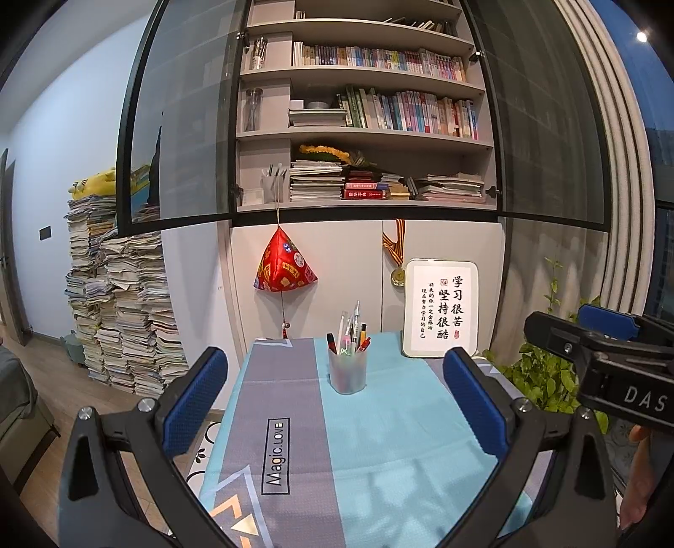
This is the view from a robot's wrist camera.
[INFO] the framed calligraphy sign at (441,314)/the translucent pen cup at (348,373) closer to camera: The translucent pen cup.
[INFO] depth to the red pyramid ornament at (284,268): 72 centimetres.
[INFO] point (306,322) camera depth: 91 centimetres.
[INFO] point (313,130) depth value: 79 centimetres.
[INFO] point (320,265) depth value: 87 centimetres.
[INFO] nearer the camera, point (493,178) or point (393,356): Point (393,356).
[INFO] depth at point (502,140): 80 centimetres.
[INFO] camera-to-point (550,177) distance: 62 centimetres.
